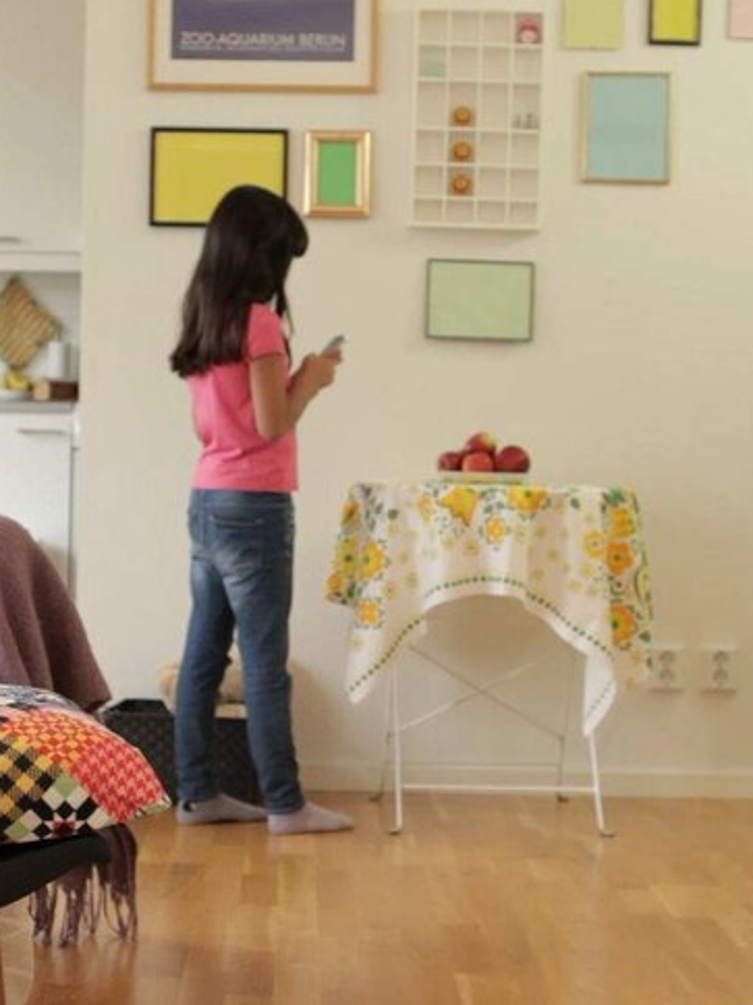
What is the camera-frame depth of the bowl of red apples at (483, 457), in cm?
427.1
